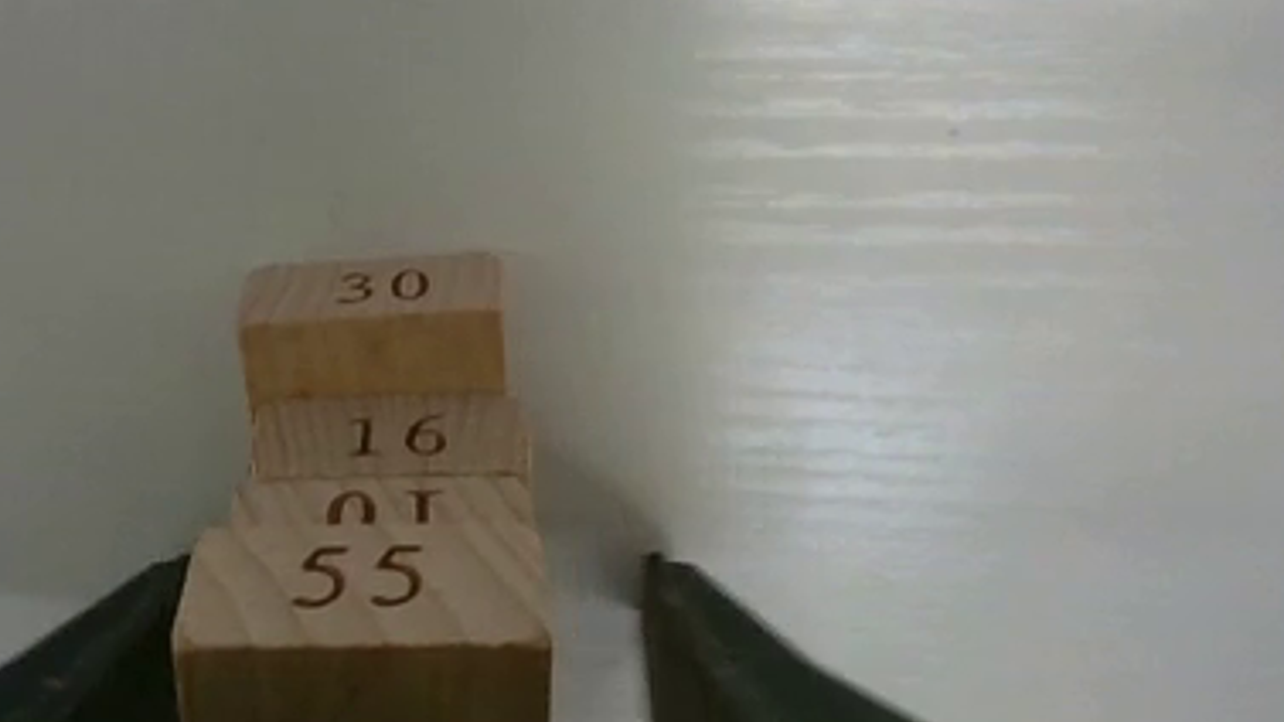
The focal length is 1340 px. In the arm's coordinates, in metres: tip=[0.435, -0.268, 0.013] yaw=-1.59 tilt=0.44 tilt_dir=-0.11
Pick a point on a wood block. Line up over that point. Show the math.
Wood block: at (332, 325)
Spot straight below the gripper: (415, 586)
Error right in the image ≈ -0.008 m
Error up in the image ≈ 0.037 m
Image right, in the arm's axes = (cos(yaw), sin(yaw)) = (cos(-1.59), sin(-1.59)) = (-0.019, -1.000)
Image up, in the arm's axes = (-sin(yaw), cos(yaw)) = (1.000, -0.019)
Move = error right × image right + error up × image up = -0.008 × (-0.019, -1.000) + 0.037 × (1.000, -0.019) = (0.037, 0.007) m
Target = tip + move = (0.435, -0.268) + (0.037, 0.007) = (0.472, -0.261) m
Length of the move = √(0.037² + 0.007²) = 0.038 m
Lined up to begin with (within 0.02 m)? 0.038 ≥ 0.02, so no
